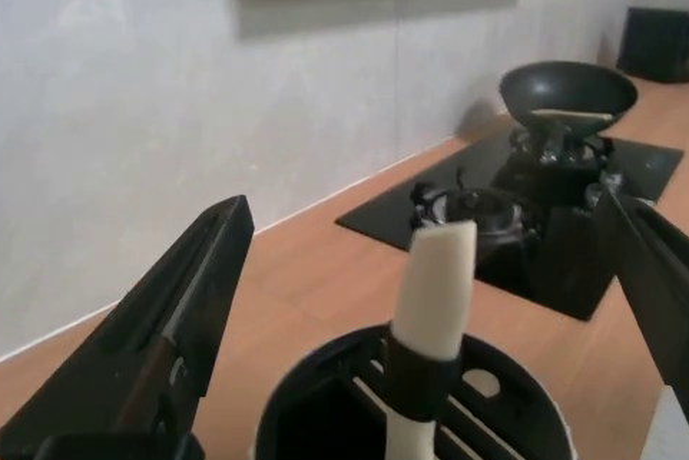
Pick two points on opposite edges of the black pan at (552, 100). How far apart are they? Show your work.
Physical size ≈ 25.5 cm
Opposite edges: (504, 100), (635, 100)
Size in the image = 635 − 504 = 131 px
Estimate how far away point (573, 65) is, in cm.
103.7
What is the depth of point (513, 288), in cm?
58.6
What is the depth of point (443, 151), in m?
1.03
